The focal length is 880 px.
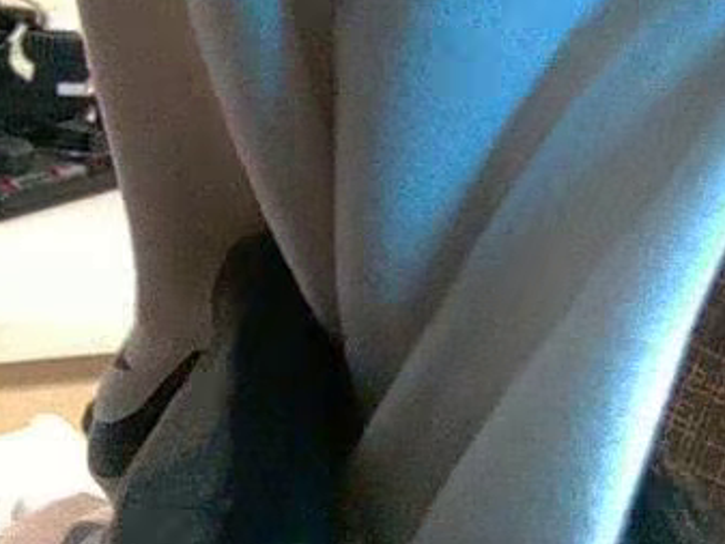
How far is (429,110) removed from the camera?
0.218 ft

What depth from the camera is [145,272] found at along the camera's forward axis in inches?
4.31

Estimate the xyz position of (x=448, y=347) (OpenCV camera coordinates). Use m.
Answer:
(0.006, 0.005, 0.066)

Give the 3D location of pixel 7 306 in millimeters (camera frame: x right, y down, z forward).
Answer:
(-203, 20, 491)

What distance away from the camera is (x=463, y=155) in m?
0.067

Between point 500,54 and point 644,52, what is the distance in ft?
0.035

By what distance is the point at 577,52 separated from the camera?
6.7 cm

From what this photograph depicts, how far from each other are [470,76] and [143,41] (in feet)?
0.125

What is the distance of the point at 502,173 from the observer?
6.7 centimetres

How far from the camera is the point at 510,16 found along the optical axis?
0.216 feet

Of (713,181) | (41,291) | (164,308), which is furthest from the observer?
(41,291)

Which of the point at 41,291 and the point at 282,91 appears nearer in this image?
the point at 282,91

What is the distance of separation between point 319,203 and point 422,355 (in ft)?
0.052

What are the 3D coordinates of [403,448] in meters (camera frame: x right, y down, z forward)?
(0.003, 0.013, 0.068)

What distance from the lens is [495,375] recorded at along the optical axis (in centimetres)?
6.3

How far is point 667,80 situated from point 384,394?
0.032 m

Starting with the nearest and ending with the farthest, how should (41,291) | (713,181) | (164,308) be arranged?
(713,181)
(164,308)
(41,291)

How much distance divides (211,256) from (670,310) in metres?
0.057

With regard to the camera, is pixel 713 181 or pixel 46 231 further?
pixel 46 231

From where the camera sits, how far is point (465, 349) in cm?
6.5

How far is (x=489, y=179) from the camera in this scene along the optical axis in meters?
0.067

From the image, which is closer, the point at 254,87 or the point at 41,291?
the point at 254,87
